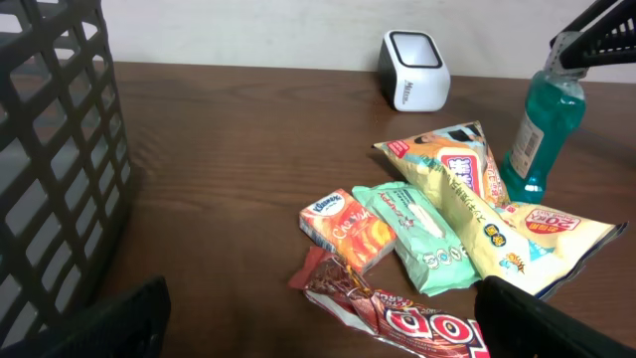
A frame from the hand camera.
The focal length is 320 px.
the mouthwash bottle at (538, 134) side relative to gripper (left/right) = right
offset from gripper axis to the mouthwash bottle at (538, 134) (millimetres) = 214 right, 26 down
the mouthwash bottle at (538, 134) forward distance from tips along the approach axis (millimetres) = 233
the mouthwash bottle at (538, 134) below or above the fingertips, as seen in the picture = above
